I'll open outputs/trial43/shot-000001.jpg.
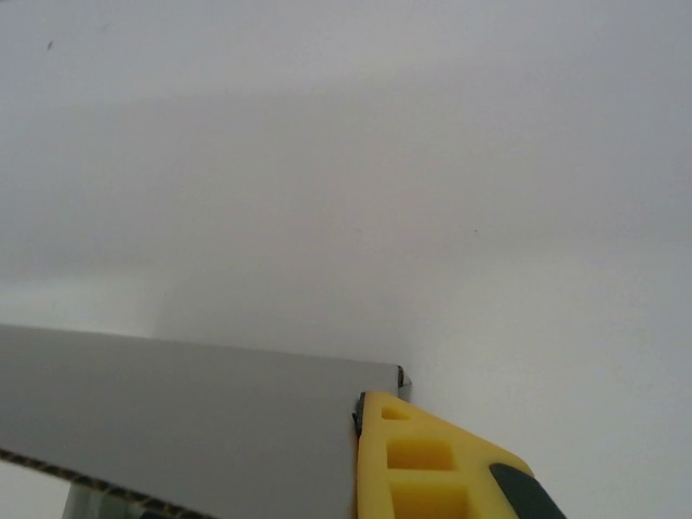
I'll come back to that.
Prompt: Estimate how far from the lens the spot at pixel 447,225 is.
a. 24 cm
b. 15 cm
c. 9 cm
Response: a. 24 cm

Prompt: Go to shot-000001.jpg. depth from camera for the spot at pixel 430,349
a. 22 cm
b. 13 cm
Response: a. 22 cm

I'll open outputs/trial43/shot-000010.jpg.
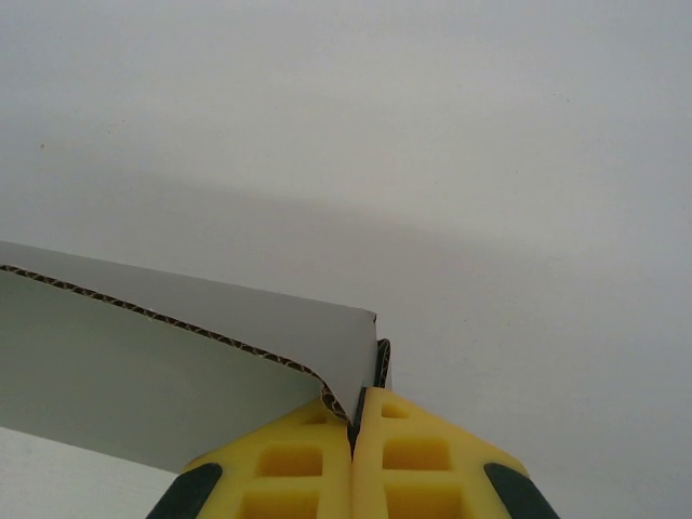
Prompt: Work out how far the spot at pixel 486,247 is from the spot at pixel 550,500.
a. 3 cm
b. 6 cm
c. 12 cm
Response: c. 12 cm

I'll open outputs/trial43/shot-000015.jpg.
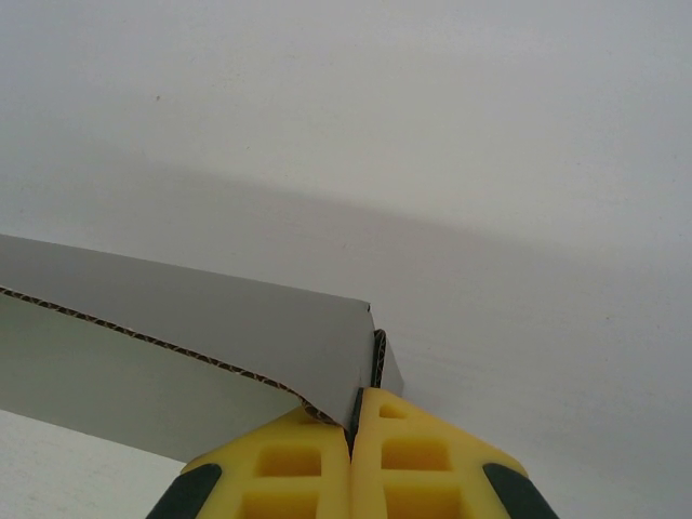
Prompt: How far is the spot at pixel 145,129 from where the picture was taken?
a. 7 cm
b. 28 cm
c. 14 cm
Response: b. 28 cm

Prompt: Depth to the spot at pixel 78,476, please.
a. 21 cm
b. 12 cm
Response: a. 21 cm

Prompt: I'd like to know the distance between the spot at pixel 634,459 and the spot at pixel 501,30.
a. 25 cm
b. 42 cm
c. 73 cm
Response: a. 25 cm

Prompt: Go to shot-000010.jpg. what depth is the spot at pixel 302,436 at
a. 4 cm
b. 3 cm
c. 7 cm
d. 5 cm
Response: c. 7 cm

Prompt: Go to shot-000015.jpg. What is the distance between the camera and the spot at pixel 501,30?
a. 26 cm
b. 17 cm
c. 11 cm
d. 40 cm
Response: a. 26 cm

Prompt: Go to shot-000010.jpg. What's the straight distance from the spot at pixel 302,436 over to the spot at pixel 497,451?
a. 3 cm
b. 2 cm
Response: a. 3 cm

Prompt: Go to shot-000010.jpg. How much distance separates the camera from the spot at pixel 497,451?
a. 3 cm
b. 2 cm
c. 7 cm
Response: c. 7 cm

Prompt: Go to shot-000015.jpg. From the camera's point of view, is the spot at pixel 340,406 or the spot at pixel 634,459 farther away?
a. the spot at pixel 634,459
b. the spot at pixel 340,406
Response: a. the spot at pixel 634,459

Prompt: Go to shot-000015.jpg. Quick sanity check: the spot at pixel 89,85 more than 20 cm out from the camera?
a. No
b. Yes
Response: b. Yes

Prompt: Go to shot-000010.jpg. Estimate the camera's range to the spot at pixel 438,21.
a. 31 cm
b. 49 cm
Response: a. 31 cm

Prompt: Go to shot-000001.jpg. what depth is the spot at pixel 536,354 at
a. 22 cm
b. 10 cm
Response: a. 22 cm

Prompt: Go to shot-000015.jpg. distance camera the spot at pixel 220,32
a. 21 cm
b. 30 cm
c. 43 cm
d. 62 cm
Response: b. 30 cm

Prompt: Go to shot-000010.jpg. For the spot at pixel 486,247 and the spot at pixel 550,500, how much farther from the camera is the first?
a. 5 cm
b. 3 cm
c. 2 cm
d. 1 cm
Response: a. 5 cm

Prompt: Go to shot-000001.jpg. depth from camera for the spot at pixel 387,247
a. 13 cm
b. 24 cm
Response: b. 24 cm

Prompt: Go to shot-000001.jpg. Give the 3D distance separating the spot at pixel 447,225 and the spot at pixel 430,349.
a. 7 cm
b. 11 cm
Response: a. 7 cm

